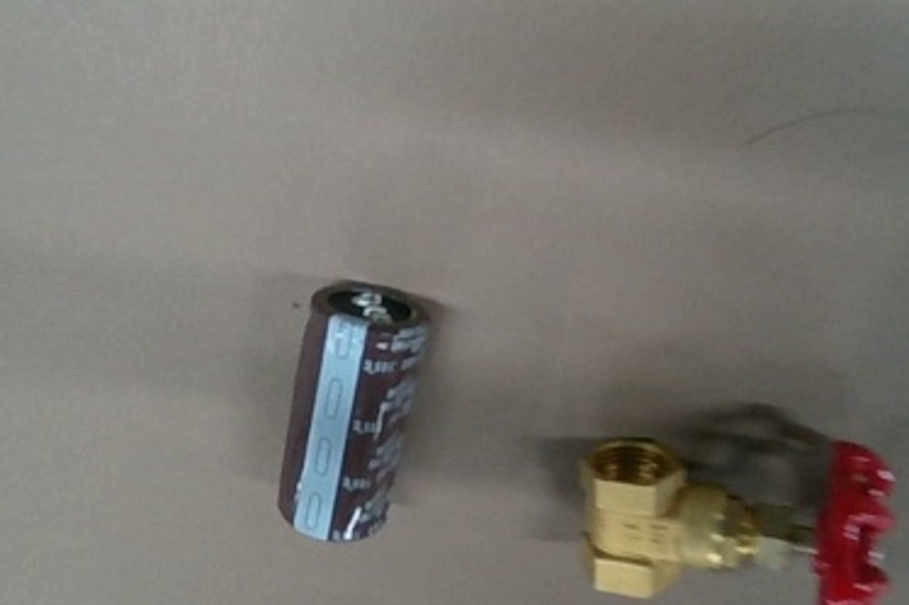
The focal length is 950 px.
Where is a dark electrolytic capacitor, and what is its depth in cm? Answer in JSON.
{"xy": [368, 331], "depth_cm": 22.2}
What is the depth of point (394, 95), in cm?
23.1
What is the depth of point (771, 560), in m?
0.232
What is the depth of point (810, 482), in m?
0.255
